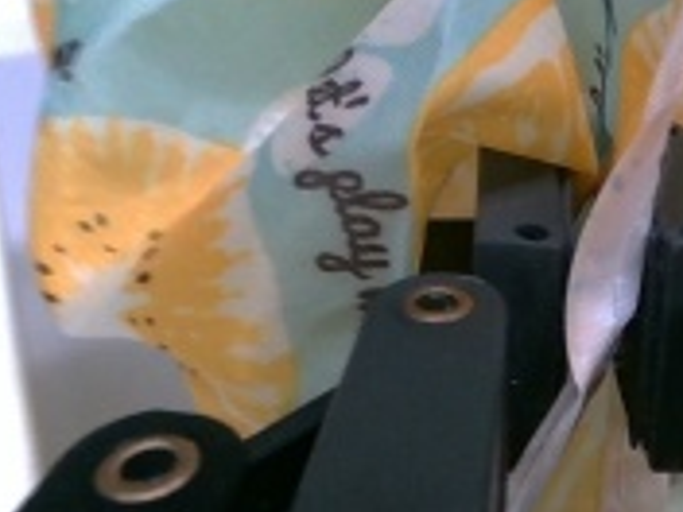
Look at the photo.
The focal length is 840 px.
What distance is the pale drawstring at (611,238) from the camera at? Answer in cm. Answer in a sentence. Looking through the camera, the pale drawstring at (611,238) is about 8.3 centimeters away.
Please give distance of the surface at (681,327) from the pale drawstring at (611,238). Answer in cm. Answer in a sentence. The vector from the surface at (681,327) to the pale drawstring at (611,238) has a length of 1.2 centimeters.
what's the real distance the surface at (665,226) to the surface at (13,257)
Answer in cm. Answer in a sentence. The estimated distance from the surface at (13,257) to the surface at (665,226) is 16.8 centimeters.
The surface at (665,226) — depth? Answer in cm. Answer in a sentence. The surface at (665,226) has a depth from the camera of 7.9 centimeters.
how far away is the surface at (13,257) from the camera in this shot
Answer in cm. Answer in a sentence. Looking through the camera, the surface at (13,257) is about 21.1 centimeters away.
